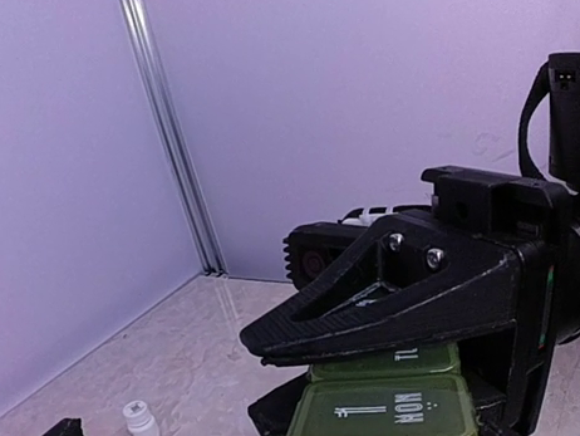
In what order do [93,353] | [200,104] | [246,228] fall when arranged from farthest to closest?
[246,228] → [200,104] → [93,353]

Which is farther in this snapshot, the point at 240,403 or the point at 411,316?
the point at 240,403

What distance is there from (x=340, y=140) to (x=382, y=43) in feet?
0.500

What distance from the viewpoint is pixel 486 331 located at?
0.388 ft

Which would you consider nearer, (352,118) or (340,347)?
(340,347)

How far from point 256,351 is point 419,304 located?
0.152ft

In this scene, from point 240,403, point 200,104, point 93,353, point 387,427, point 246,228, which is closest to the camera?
point 387,427

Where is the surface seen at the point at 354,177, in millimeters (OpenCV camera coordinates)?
(94, -58, 638)

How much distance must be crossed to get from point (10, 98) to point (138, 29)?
0.277 metres

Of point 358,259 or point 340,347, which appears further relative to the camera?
point 358,259

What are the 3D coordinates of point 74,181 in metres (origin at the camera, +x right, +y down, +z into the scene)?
(-0.333, -0.058, 0.631)

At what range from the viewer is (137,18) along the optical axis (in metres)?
0.712

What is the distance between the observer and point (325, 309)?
142mm

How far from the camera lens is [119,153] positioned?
2.310ft

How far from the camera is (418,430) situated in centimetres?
8.4

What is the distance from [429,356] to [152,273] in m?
0.701

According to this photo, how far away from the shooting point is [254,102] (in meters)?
0.677

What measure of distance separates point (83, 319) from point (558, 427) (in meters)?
0.645

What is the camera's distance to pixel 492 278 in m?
0.116

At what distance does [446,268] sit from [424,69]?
1.503ft

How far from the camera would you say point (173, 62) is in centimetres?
72.7

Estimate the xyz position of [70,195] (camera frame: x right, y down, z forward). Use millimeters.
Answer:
(-336, -36, 626)

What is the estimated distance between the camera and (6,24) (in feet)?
1.722
